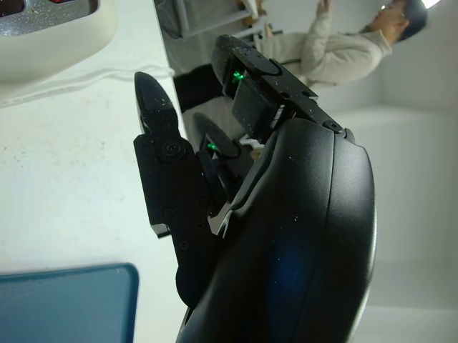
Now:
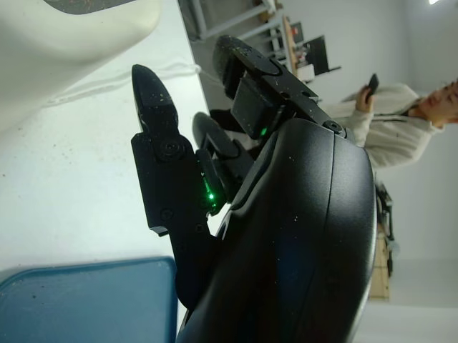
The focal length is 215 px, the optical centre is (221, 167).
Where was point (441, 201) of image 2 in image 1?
[402, 208]
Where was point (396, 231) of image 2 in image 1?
hidden
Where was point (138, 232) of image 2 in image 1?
[94, 238]
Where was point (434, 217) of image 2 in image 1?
[395, 223]
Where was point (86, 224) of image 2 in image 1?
[37, 231]
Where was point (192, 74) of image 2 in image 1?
[166, 77]
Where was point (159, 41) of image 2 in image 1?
[130, 42]
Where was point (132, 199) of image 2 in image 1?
[90, 205]
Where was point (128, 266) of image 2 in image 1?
[82, 273]
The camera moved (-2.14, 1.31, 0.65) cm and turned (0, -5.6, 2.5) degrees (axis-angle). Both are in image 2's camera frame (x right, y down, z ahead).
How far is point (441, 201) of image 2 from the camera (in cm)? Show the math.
In image 1: (402, 208)
Lens distortion: too large to triangulate
Depth by eye ≈ 276.3 cm
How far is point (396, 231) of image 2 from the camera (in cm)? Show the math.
In image 1: hidden, so can't triangulate
Depth by eye ≈ 300.4 cm
